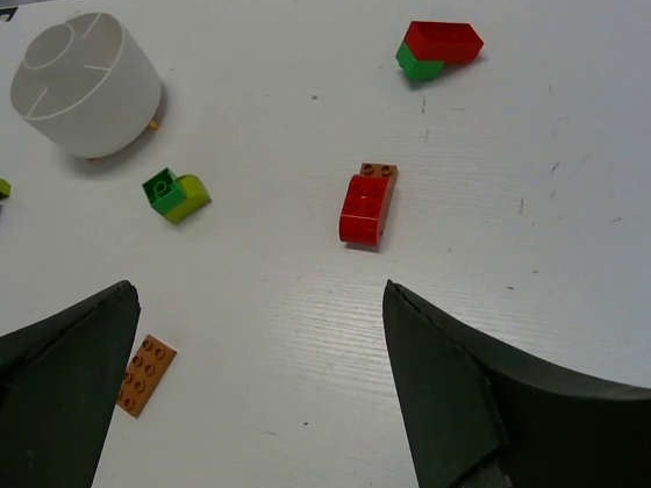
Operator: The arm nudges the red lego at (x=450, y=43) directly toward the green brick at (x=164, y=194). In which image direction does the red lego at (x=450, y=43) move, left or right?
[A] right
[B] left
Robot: [B]
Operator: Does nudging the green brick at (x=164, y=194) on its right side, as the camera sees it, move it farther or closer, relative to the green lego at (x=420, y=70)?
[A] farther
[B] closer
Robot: [A]
